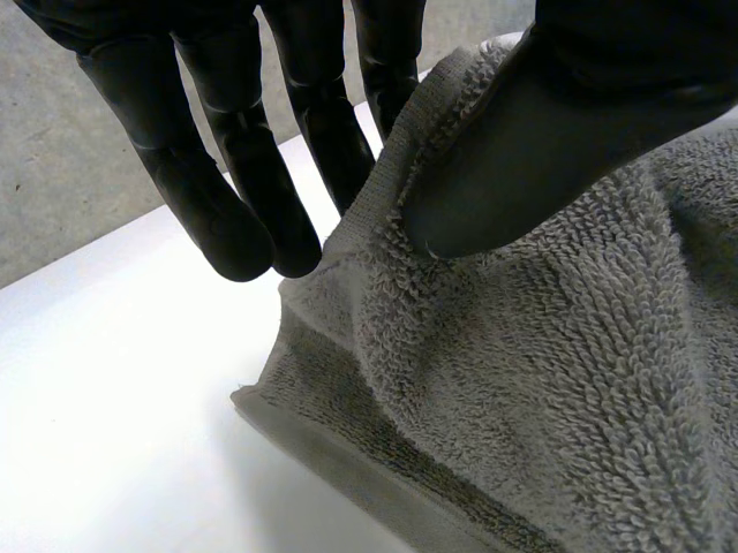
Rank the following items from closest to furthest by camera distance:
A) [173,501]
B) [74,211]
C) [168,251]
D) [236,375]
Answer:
[173,501], [236,375], [168,251], [74,211]

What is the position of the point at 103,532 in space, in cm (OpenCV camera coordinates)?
(-13.5, 12.8, 22.7)

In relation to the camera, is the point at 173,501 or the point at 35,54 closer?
the point at 173,501

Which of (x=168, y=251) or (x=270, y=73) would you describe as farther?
(x=270, y=73)

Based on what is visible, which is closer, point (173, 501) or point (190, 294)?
point (173, 501)

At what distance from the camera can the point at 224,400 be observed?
0.275 m

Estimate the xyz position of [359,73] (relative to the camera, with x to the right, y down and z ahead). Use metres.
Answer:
(-0.019, -0.352, 0.765)

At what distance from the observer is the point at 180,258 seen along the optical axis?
0.467 m

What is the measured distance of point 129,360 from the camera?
340 millimetres

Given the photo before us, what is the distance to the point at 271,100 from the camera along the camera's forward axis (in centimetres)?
70.0

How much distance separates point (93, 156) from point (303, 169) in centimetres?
28.0

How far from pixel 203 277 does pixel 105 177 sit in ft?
1.021

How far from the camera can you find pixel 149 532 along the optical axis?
0.219 meters

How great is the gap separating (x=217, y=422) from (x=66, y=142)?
1.644 ft

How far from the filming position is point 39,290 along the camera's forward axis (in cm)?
52.1

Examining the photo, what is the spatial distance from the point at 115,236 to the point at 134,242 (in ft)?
0.242

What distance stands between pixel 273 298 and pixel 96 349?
157mm

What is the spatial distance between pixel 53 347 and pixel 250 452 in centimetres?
26.6

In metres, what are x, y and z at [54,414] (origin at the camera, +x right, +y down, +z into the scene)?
(-0.221, 0.094, 0.314)

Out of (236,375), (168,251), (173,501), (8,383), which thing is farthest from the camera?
(168,251)

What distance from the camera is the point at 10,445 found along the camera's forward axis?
299mm

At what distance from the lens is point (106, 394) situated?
1.031 feet

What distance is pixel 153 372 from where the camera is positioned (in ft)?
1.046
